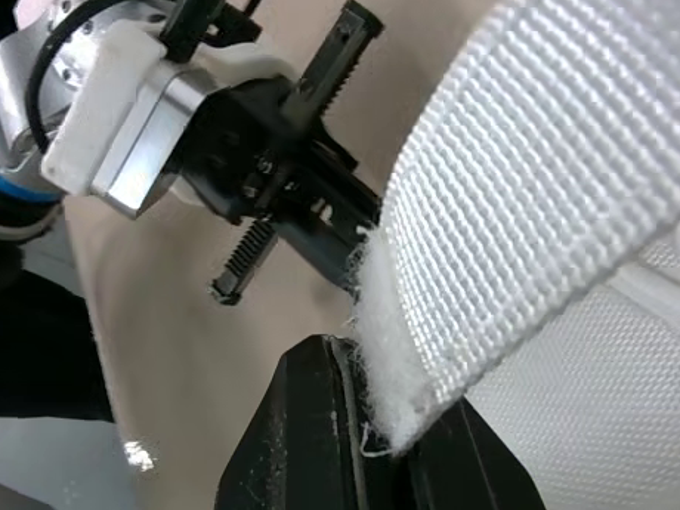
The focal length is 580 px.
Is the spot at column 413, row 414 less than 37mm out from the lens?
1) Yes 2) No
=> 2) No
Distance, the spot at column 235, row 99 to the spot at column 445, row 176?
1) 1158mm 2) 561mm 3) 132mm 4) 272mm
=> 3) 132mm
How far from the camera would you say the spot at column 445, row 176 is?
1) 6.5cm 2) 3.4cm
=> 1) 6.5cm
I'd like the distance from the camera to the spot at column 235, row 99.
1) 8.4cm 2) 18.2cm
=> 2) 18.2cm
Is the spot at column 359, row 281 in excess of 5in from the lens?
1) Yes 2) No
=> 2) No
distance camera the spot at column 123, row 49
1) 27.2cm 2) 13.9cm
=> 2) 13.9cm
